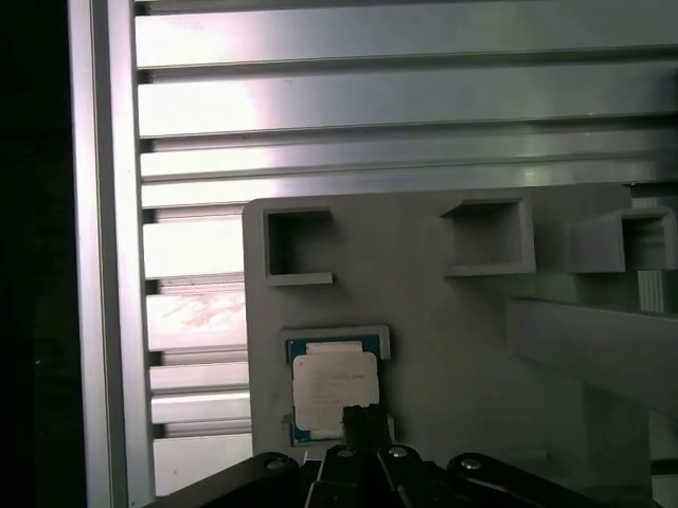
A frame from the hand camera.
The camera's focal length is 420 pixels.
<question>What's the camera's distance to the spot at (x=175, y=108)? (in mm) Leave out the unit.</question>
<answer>236</answer>
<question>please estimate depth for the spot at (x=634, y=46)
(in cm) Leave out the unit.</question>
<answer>24.1</answer>
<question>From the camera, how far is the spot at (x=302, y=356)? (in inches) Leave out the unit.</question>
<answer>8.3</answer>
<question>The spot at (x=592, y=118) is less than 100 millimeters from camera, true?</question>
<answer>No</answer>
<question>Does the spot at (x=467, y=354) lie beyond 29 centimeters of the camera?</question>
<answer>No</answer>
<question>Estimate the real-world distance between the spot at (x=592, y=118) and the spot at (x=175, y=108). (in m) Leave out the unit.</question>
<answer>0.239</answer>
